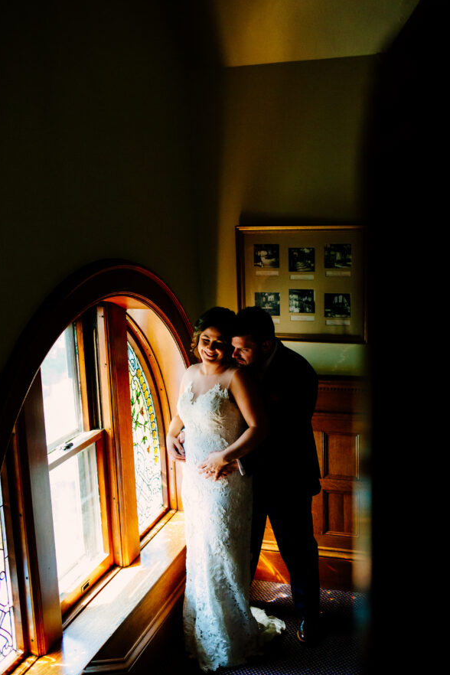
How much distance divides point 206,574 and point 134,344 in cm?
128

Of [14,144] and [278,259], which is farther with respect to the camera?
[278,259]

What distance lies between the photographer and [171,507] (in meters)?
3.74

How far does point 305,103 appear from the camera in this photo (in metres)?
3.49

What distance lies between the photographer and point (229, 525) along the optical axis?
9.07ft

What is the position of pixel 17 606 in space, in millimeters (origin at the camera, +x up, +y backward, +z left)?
(-987, -2213, 762)

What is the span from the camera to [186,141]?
11.7ft

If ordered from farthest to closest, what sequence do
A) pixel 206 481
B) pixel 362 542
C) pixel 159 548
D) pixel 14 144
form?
pixel 159 548 → pixel 206 481 → pixel 14 144 → pixel 362 542

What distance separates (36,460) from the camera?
7.28 feet

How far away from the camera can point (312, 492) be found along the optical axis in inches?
120

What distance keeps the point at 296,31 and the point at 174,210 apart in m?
1.14

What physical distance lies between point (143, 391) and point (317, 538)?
1.36m

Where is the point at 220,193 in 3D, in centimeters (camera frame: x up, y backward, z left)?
(86, -371, 3)

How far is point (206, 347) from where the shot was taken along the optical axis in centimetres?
274

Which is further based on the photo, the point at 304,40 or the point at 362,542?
the point at 304,40

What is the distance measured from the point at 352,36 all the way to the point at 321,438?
2166 millimetres

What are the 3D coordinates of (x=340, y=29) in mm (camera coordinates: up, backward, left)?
(1593, -3235, -599)

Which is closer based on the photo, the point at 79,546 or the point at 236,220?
the point at 79,546

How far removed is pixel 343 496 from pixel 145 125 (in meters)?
2.31

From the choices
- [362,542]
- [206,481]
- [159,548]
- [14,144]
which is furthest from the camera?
[159,548]

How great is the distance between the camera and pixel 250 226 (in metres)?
3.66

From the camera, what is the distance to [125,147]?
269 centimetres

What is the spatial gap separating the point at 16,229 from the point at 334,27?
222 cm
